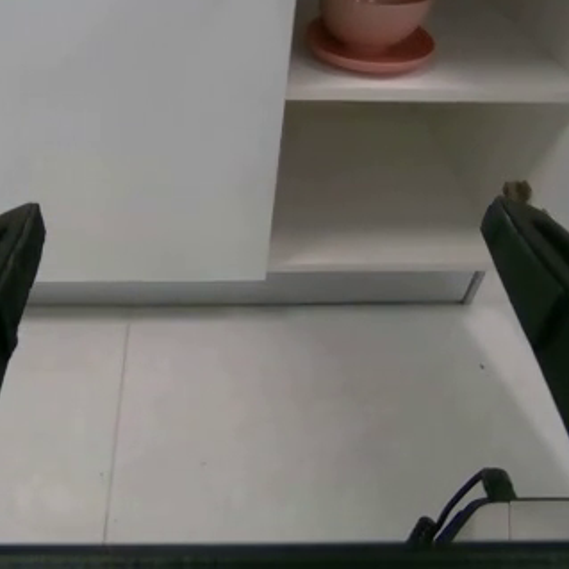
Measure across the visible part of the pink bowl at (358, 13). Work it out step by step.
True span ≈ 12.8 cm
Edge pixels: (321, 13), (427, 13)
Apparent span = 427 − 321 = 106 px
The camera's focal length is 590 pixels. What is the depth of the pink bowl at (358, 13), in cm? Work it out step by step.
Depth = focal length × true span ÷ apparent span = 590 × 12.8 ÷ 106 = 71.2 cm
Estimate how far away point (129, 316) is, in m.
0.943
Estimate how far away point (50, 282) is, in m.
0.906
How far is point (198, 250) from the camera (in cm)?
83.0
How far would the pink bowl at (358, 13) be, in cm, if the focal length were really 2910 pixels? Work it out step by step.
Depth = focal length × true span ÷ apparent span = 2910 × 12.8 ÷ 106 = 351.4 cm
